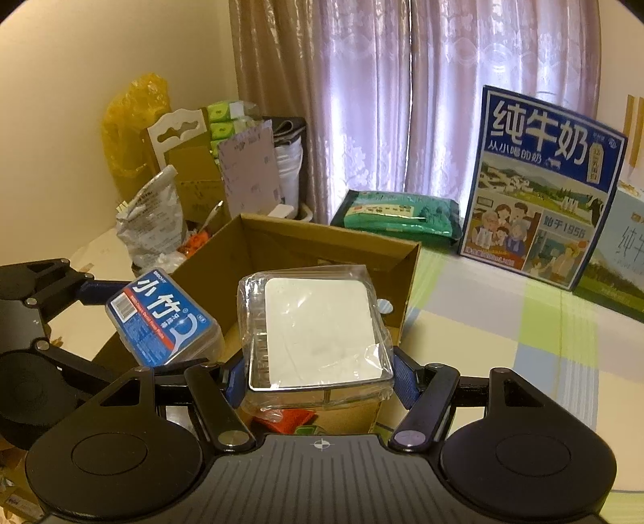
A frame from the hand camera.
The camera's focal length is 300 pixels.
Input: Checking: how far is the point at (x=421, y=423) from my camera right now? Answer in a sentence.
Output: It's 62 mm away.
Input: camera to the white card located at (x=316, y=328) distance pls
Tell me briefly.
Output: Estimated at 128 mm.
Input: Of the point at (x=401, y=84) and the green packet located at (x=396, y=218), which has the smaller depth? Answer in a sentence.
Output: That's the green packet located at (x=396, y=218).
